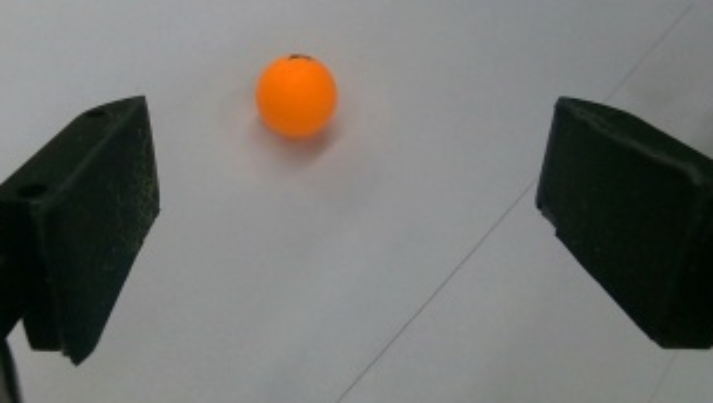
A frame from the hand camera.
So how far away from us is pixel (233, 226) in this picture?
About 23.1 centimeters.

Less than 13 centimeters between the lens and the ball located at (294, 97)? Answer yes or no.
no

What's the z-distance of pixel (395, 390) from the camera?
Around 21.0 centimeters.

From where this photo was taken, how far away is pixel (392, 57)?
About 29.9 centimeters from the camera.

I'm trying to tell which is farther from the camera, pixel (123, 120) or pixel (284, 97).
My answer is pixel (284, 97).

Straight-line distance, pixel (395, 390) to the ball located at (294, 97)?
13.3 centimeters

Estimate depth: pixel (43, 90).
I'd estimate 24.9 centimeters.

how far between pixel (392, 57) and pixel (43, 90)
Around 19.3 centimeters, point to point.

